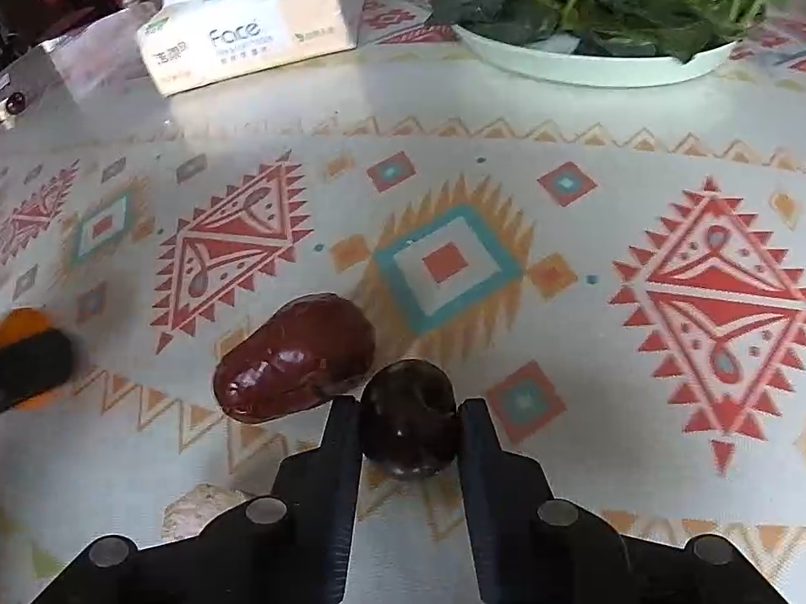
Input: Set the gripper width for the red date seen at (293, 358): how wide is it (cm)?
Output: 2.7 cm
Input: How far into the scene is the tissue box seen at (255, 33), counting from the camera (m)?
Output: 0.285 m
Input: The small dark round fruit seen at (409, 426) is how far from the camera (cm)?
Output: 11.6 cm
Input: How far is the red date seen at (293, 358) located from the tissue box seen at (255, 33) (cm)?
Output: 23.9 cm
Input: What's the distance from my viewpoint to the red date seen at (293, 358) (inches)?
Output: 5.1 in
